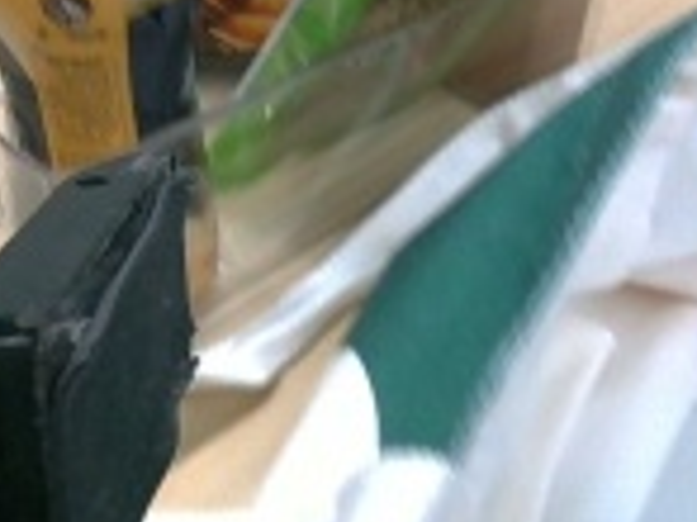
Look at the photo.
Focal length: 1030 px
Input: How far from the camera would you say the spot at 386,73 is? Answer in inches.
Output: approximately 13.0 inches
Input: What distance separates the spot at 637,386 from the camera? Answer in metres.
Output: approximately 0.296 metres
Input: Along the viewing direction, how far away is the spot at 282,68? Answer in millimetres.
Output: approximately 305 millimetres
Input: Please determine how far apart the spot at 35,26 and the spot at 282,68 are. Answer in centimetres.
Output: approximately 8.7 centimetres
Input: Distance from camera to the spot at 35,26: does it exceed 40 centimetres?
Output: nope
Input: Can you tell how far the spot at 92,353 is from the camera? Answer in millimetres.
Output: approximately 76 millimetres
